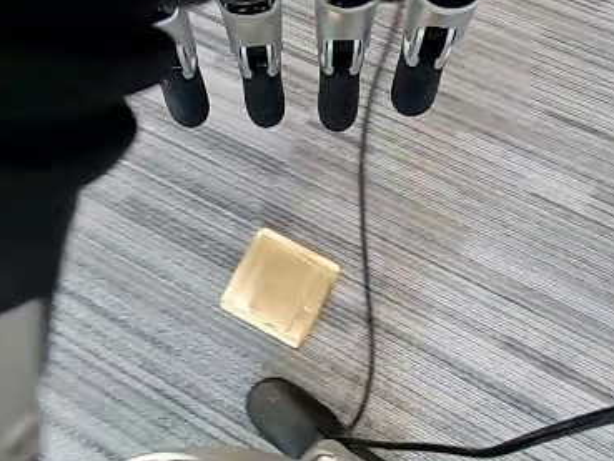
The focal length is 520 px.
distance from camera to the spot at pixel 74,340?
roughly 576 millimetres
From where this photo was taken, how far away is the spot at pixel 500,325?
roughly 554 millimetres
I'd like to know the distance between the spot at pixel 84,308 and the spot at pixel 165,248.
roughly 112 millimetres
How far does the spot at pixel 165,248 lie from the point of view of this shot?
roughly 590 millimetres
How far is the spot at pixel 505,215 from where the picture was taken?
roughly 573 millimetres
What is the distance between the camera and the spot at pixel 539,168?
roughly 579 millimetres
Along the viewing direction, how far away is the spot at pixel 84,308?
roughly 580 millimetres
